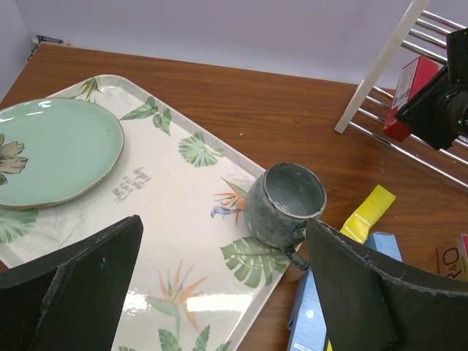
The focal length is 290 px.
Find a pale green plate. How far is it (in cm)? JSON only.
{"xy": [62, 144], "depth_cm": 40.5}
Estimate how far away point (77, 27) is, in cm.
57.5
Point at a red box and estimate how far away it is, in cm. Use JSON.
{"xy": [420, 71], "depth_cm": 49.1}
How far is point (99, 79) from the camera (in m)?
0.503
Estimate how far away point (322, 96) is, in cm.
62.8
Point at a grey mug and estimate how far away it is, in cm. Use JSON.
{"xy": [287, 197], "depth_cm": 39.7}
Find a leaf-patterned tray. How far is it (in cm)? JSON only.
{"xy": [203, 281], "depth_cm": 33.7}
